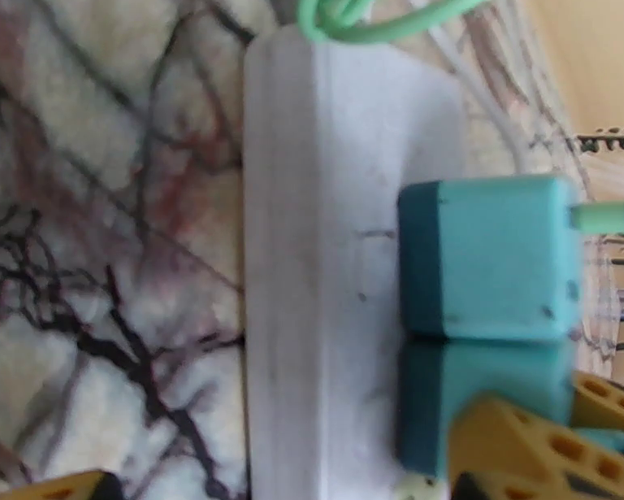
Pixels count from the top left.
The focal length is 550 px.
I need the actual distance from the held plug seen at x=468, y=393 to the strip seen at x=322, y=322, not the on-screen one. 44 millimeters
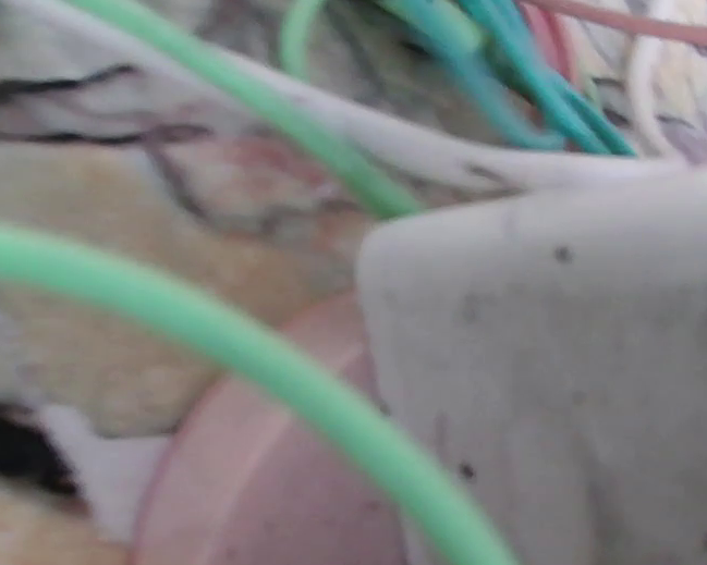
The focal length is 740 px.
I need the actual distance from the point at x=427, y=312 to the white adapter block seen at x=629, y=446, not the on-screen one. 28 millimeters
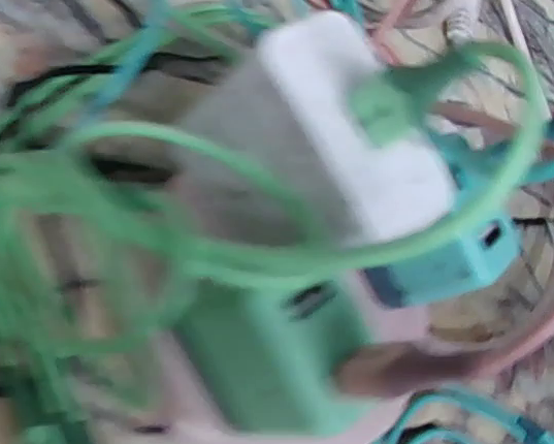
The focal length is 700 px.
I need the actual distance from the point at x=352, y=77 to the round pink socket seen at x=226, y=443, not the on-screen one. 99 millimeters
